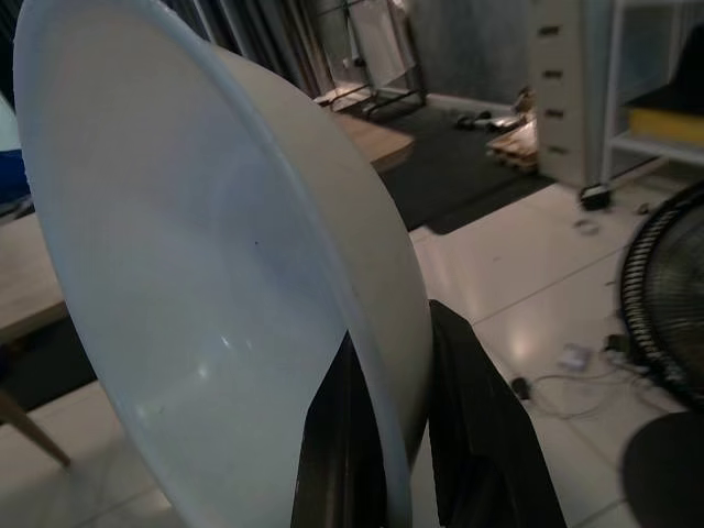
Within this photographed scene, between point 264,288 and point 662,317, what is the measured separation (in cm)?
54.8

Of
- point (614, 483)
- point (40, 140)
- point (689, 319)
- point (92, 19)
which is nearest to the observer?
point (92, 19)

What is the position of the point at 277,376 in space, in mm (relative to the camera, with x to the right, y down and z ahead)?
(-27, 41, 156)

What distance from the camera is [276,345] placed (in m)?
0.155

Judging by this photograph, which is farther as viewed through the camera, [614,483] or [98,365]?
[614,483]

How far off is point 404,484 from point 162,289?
12.6 cm

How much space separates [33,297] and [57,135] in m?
0.452

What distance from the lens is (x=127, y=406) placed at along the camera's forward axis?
0.162 meters

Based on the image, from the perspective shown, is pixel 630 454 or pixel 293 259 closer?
pixel 293 259

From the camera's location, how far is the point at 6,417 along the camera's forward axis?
0.978 m

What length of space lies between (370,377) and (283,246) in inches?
3.35

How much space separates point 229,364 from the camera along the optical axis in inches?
6.43

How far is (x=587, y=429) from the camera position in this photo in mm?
863

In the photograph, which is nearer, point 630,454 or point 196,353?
point 196,353

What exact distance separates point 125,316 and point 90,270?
0.020 m

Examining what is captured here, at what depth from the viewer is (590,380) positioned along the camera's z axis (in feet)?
3.092

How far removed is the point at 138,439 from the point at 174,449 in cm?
1.4

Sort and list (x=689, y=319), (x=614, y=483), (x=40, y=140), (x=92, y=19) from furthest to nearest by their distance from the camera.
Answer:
(x=614, y=483), (x=689, y=319), (x=40, y=140), (x=92, y=19)

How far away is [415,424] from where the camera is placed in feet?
0.222

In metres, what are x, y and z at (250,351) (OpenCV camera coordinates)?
(-0.037, 0.033, 0.161)

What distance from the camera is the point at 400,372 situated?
0.065 m

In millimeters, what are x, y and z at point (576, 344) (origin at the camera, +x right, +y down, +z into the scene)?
(513, 195, 1022)

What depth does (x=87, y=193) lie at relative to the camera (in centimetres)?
14.3
